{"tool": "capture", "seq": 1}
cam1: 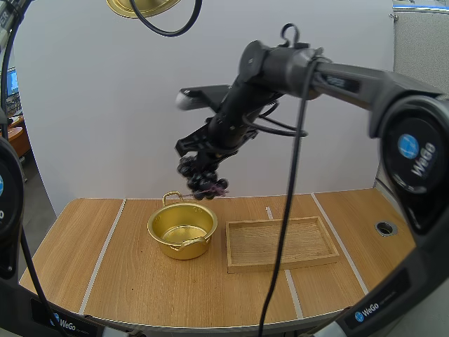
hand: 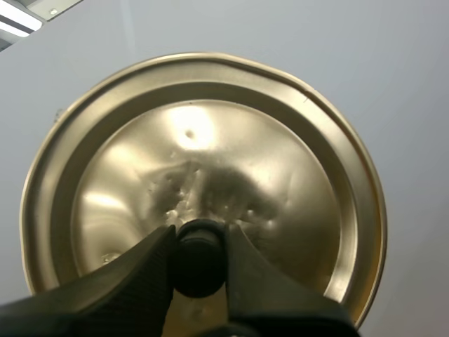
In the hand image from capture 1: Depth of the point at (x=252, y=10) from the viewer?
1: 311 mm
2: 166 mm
1
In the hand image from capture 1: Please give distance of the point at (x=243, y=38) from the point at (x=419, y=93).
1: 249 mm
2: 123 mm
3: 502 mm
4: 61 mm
1
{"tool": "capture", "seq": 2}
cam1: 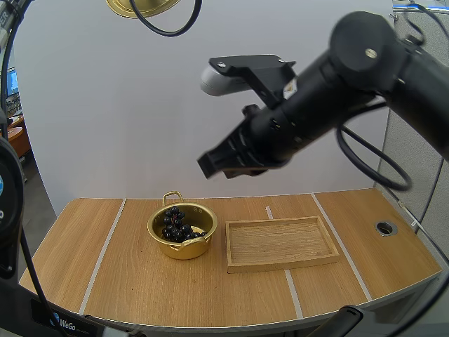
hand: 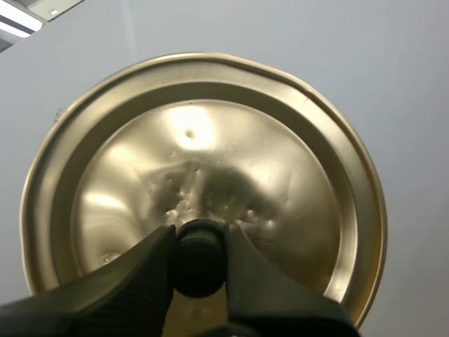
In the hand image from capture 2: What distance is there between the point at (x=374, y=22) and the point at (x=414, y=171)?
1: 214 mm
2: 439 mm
1
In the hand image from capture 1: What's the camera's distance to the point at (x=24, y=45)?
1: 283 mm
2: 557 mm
1
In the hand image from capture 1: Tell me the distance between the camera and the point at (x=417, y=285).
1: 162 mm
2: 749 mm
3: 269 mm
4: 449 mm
4
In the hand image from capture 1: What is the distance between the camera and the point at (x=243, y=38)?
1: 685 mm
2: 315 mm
2
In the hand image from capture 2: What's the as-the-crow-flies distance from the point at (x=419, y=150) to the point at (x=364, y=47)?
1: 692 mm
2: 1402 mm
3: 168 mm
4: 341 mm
3
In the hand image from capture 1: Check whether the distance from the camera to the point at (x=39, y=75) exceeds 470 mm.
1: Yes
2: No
2
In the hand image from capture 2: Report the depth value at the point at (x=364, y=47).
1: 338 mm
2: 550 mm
1
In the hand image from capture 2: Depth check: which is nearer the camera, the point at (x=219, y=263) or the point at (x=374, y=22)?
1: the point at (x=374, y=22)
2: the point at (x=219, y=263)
2
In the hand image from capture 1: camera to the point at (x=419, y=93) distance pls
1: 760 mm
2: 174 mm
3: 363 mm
3
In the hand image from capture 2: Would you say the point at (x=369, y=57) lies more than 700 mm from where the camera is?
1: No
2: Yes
1
